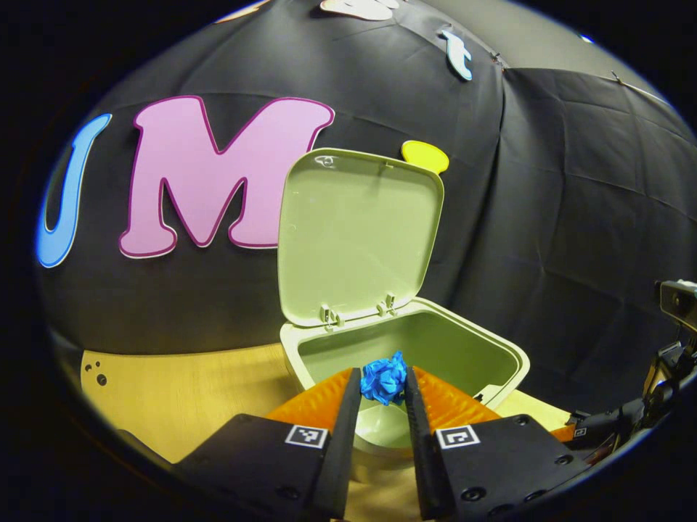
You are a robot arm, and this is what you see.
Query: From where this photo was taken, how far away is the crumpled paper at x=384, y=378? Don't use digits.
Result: Five inches
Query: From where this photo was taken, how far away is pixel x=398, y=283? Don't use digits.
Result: Twelve inches
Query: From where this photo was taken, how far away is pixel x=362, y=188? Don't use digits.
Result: Nine inches
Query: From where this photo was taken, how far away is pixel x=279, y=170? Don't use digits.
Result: Thirteen inches
